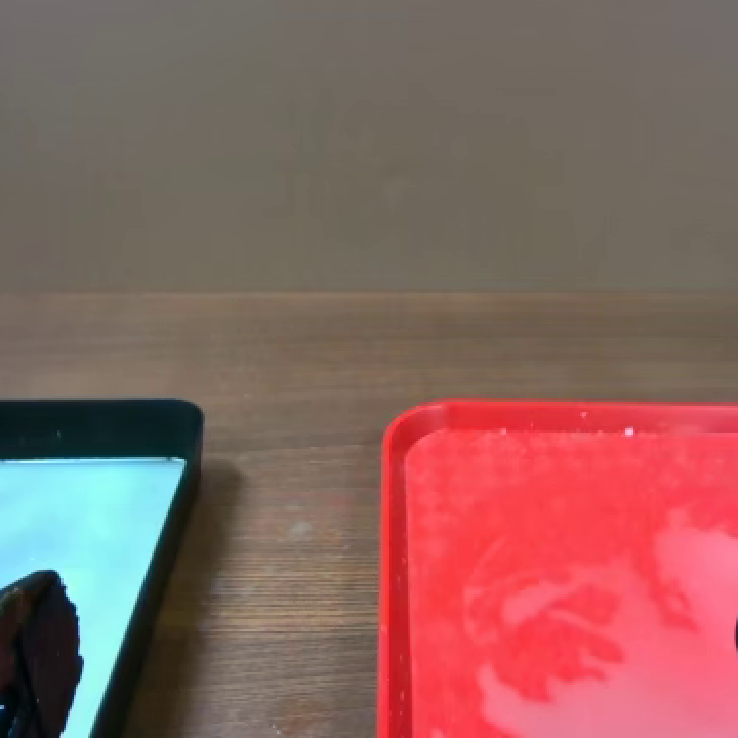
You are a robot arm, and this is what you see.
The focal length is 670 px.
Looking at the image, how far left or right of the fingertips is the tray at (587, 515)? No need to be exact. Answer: The side-to-side move that centers the gripper on the tray at (587, 515) is 10cm right.
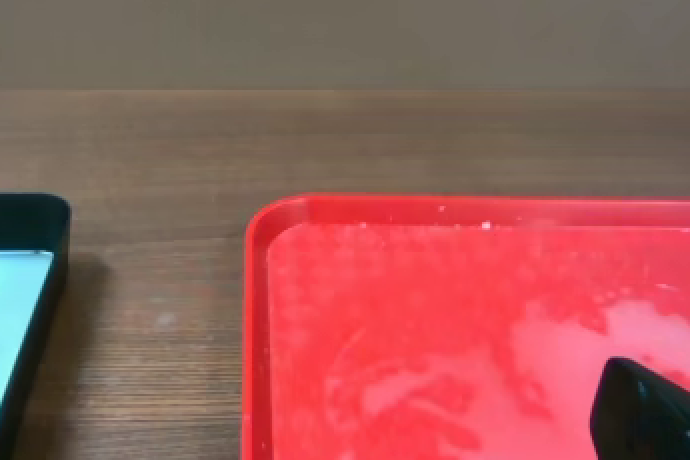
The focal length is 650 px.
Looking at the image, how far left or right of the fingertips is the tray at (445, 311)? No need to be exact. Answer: The side-to-side move that centers the gripper on the tray at (445, 311) is 10cm right.
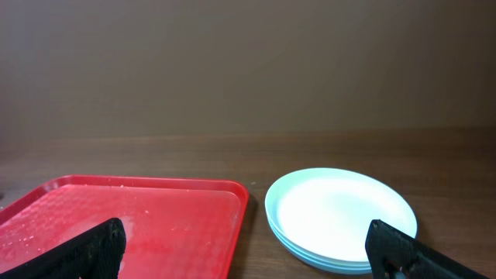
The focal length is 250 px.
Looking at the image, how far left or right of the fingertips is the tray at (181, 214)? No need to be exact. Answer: The side-to-side move that centers the gripper on the tray at (181, 214) is 10cm left.
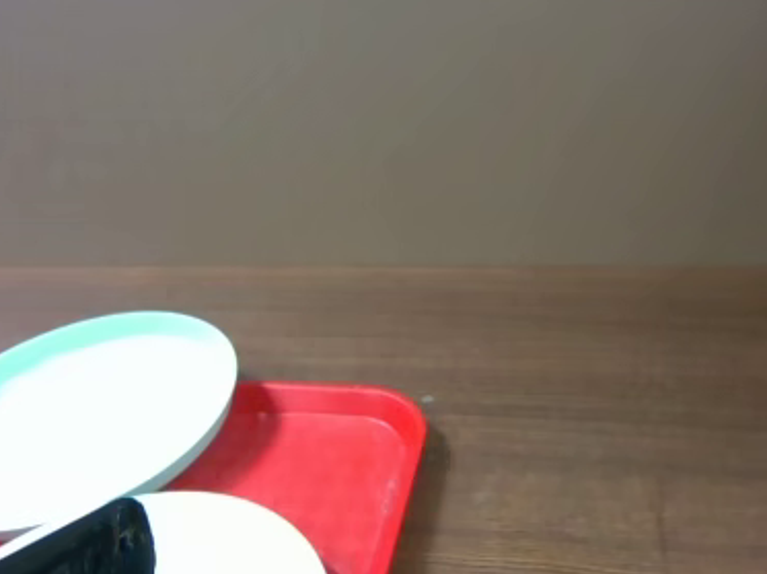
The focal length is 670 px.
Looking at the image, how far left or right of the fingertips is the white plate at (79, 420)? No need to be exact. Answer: The side-to-side move that centers the gripper on the white plate at (79, 420) is 25cm left.
